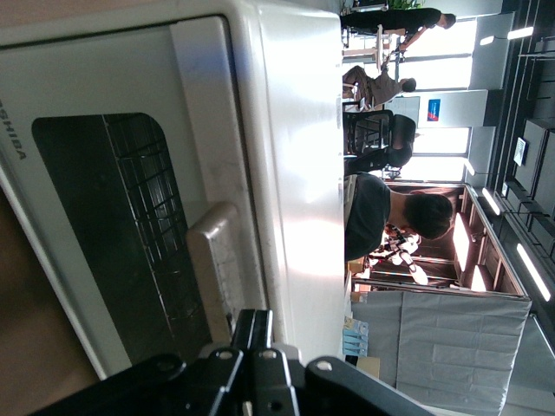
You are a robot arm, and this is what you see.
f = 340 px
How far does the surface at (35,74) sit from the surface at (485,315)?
around 286.2 centimetres
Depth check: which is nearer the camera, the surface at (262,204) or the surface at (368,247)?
the surface at (262,204)
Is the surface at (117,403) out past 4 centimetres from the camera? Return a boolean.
true
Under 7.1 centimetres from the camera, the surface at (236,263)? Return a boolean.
false
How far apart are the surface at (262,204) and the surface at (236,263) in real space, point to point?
around 3.0 centimetres
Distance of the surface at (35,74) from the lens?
around 17.1 centimetres
